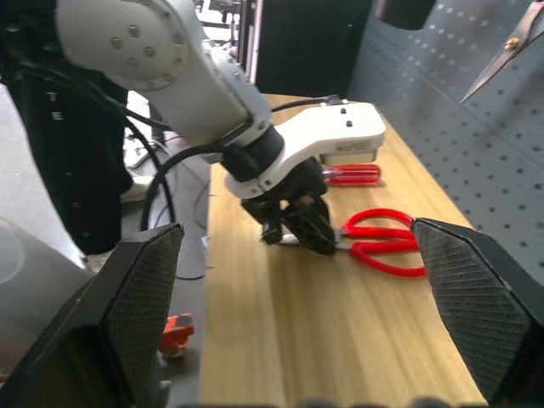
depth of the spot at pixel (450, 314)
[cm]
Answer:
8.4cm.
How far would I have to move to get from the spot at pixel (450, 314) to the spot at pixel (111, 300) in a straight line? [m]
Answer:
0.079m.
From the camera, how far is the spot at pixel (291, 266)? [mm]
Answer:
283mm.
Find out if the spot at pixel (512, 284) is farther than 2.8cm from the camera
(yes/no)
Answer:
Yes.
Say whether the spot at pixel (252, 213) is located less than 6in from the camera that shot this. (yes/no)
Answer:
No.
